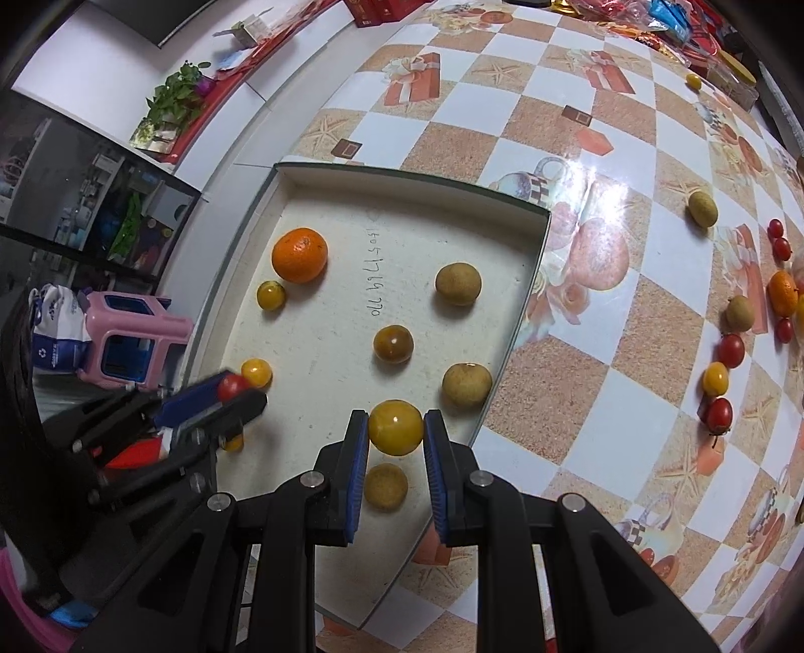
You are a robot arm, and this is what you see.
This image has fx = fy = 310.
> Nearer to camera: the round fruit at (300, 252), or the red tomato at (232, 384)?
red tomato
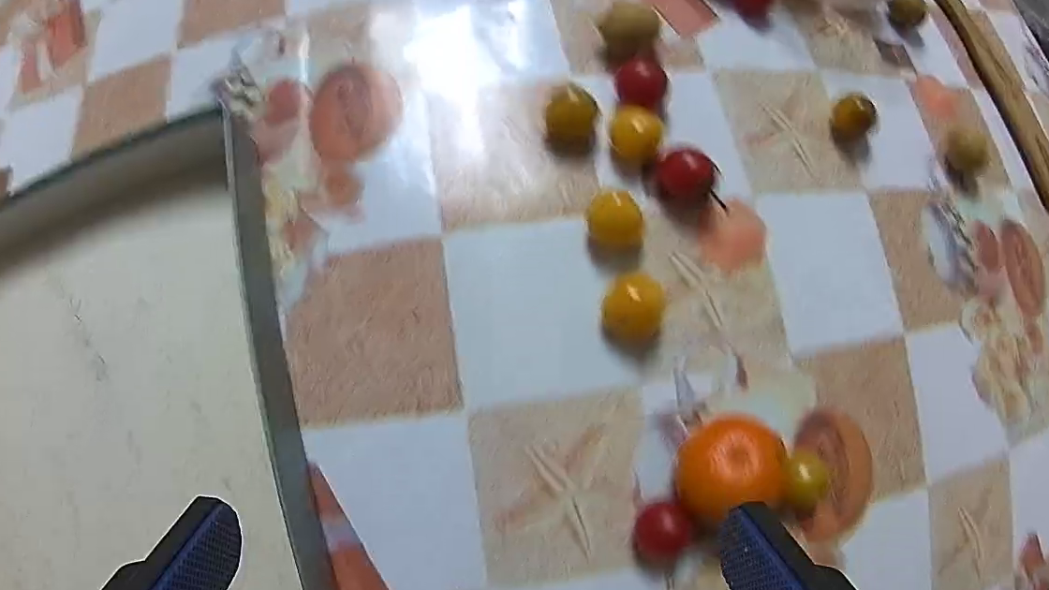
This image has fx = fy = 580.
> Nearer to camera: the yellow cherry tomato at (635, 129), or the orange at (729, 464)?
orange
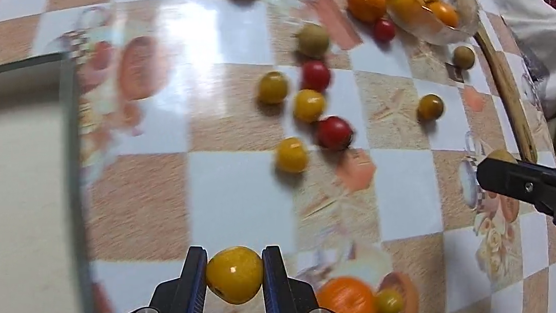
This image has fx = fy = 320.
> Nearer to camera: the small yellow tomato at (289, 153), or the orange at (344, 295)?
orange
